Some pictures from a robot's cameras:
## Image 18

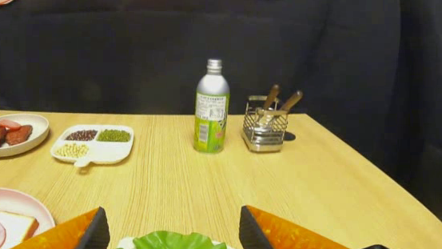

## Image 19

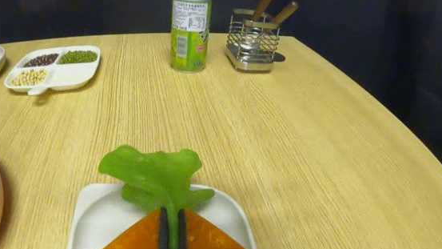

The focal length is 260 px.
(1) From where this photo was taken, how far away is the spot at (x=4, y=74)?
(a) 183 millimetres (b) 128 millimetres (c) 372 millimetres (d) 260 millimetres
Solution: (c) 372 millimetres
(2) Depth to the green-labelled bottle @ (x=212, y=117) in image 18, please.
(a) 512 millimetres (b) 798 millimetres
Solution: (a) 512 millimetres
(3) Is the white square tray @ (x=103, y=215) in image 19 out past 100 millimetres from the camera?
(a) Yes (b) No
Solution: (a) Yes
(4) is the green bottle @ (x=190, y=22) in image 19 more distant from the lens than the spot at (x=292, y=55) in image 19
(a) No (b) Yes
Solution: (a) No
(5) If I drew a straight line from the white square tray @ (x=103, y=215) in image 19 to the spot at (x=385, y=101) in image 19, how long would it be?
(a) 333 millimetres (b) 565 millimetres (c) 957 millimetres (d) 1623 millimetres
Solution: (c) 957 millimetres
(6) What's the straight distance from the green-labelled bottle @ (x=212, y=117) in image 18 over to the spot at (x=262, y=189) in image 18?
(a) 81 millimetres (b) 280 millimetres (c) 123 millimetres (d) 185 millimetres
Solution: (d) 185 millimetres
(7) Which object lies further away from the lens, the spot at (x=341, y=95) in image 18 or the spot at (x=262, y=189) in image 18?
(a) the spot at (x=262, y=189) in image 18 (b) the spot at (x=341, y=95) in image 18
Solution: (b) the spot at (x=341, y=95) in image 18
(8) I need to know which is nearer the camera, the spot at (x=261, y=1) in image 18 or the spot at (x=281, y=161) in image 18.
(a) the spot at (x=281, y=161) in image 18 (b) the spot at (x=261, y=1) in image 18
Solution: (a) the spot at (x=281, y=161) in image 18
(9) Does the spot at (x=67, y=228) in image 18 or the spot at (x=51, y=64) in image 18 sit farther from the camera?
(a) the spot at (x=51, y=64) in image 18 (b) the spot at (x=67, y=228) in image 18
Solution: (a) the spot at (x=51, y=64) in image 18
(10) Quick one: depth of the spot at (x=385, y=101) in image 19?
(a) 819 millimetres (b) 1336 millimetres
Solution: (a) 819 millimetres
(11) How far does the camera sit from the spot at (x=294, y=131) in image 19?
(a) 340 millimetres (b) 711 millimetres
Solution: (a) 340 millimetres
